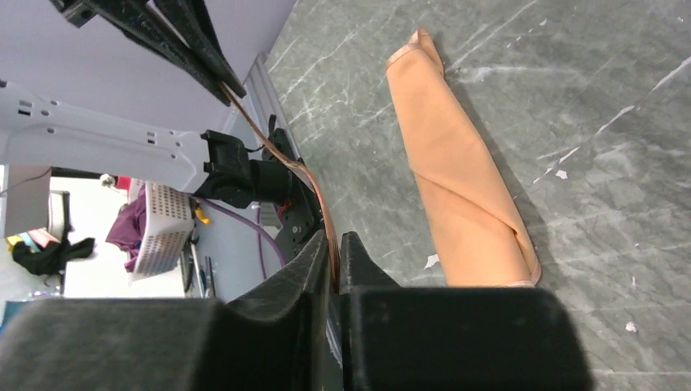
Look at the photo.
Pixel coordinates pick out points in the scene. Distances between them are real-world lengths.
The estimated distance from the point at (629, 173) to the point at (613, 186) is 1.2 centimetres.
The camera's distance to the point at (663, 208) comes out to 22.4 centimetres.
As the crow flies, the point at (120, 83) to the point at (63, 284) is 250.7 centimetres.
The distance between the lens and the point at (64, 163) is 34.6 centimetres.
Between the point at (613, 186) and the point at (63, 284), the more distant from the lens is the point at (63, 284).
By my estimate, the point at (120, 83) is 62.2 centimetres from the camera.
